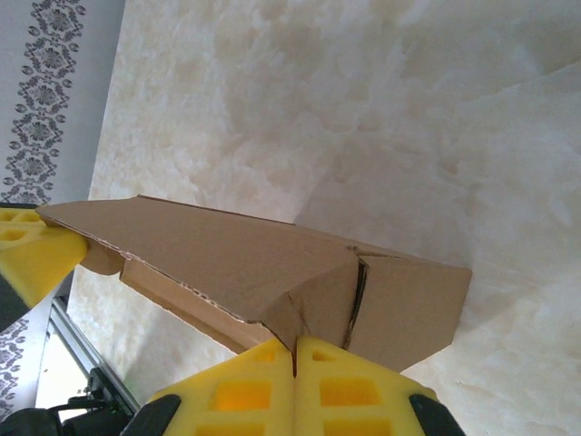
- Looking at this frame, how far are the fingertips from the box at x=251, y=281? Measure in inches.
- 0.9 inches
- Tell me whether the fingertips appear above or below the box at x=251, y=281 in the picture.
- below
